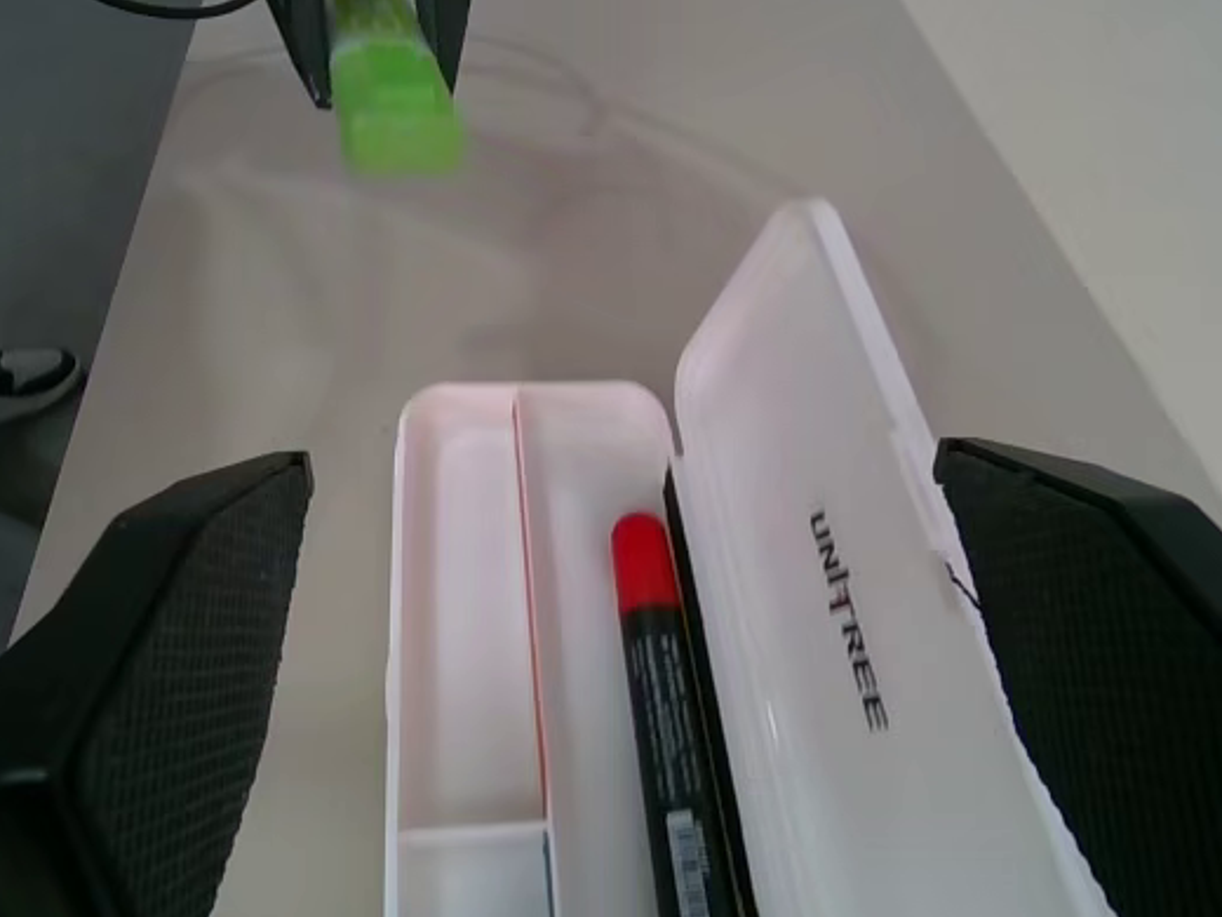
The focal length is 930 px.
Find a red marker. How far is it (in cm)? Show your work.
Pixel: (661, 727)
Opposite edges: (638, 745), (703, 736)
Span in the image = sqrt((703 - 638)^2 + (745 - 736)^2) = 66 px
Physical span: about 1.6 cm
Depth = focal length * physical span / span in the image = 930 * 1.6 / 66 = 22.5 cm
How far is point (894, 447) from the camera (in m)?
0.19
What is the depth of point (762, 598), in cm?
24.5
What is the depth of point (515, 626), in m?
0.26
